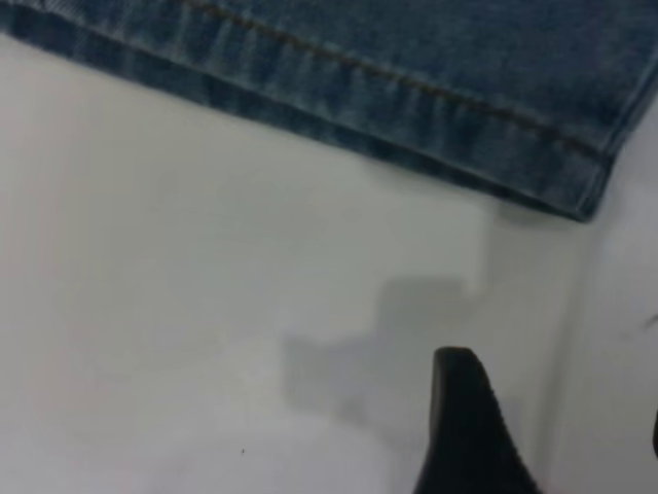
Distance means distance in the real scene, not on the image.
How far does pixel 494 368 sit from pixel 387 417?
0.119 feet

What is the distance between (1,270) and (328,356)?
0.352ft

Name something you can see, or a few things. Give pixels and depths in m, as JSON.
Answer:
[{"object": "hem", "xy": [411, 114], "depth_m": 0.176}]

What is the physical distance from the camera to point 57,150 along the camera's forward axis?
0.192 metres

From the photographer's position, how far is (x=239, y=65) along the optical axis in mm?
178

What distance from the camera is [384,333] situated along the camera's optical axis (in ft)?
0.629

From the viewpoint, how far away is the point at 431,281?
18.7 cm

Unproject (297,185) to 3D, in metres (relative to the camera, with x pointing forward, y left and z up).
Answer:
(0.186, 0.011, 0.021)

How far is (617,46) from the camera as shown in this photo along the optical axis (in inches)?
6.49

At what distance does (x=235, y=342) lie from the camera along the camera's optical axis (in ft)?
0.649

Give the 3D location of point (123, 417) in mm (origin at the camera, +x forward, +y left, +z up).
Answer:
(207, 69, -53)

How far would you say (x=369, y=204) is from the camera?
0.184 metres

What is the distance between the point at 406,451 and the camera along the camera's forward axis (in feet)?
0.651

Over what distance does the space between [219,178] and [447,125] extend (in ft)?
0.224
